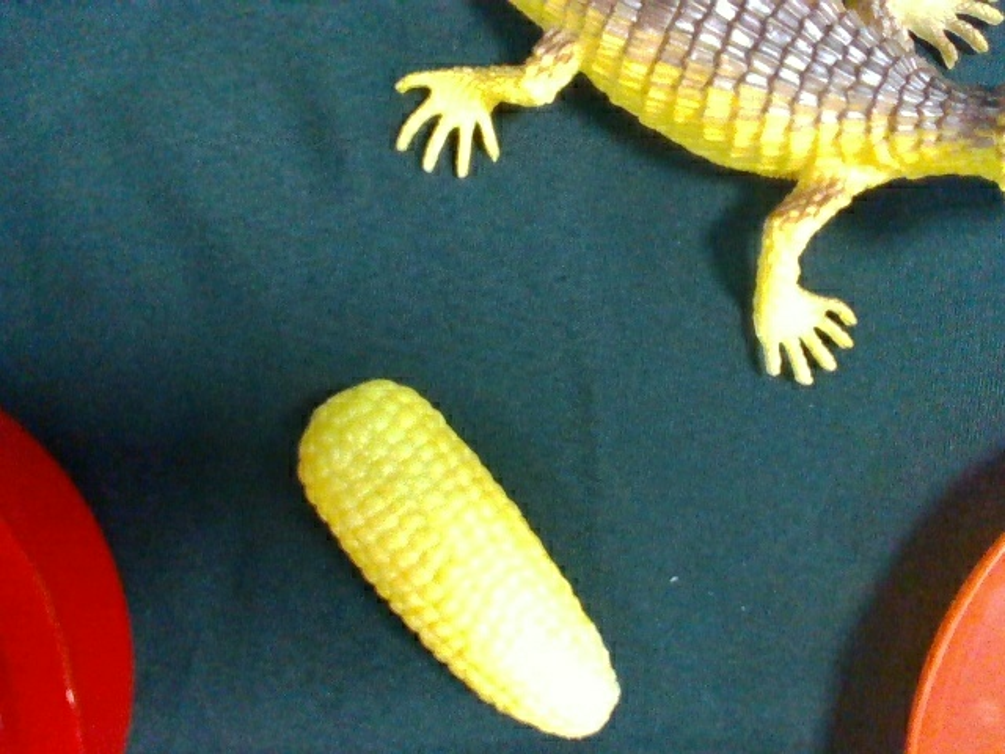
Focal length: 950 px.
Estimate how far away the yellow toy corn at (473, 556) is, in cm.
20.3
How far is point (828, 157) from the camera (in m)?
0.202
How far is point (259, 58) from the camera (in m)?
0.228
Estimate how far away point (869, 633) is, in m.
0.227
